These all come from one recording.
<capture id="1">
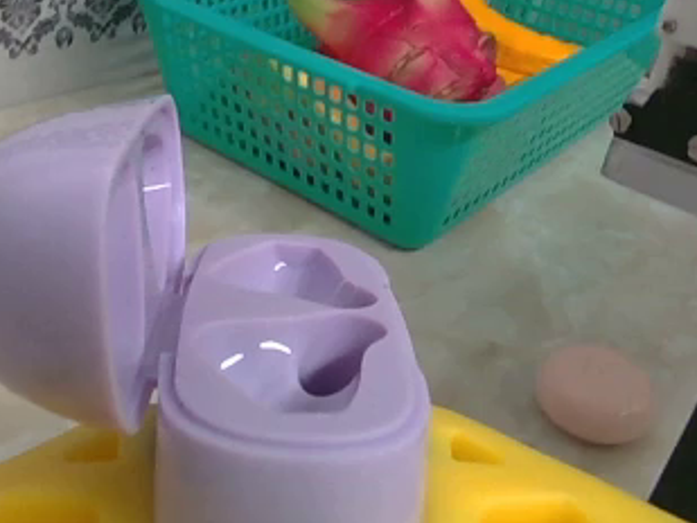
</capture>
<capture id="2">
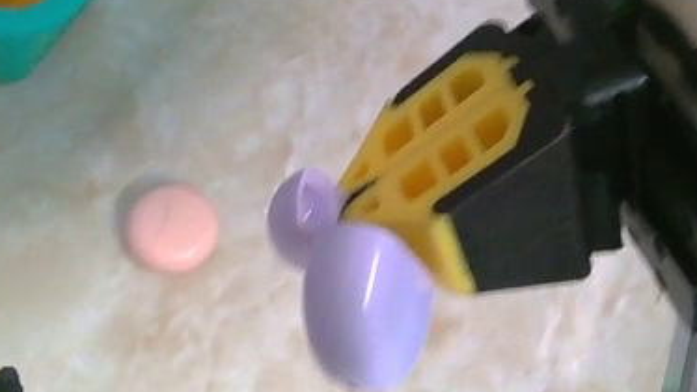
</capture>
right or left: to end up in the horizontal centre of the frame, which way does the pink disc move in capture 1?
left
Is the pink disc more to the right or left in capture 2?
left
